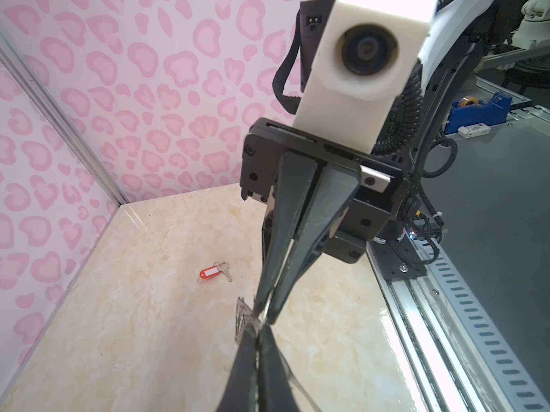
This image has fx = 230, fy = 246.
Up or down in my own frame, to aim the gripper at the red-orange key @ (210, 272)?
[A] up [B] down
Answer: [B] down
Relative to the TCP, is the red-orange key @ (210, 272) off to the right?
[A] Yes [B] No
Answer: [B] No
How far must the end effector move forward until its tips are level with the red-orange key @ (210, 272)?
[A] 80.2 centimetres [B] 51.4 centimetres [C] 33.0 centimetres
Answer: [C] 33.0 centimetres
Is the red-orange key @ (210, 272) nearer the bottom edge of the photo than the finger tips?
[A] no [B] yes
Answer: [A] no
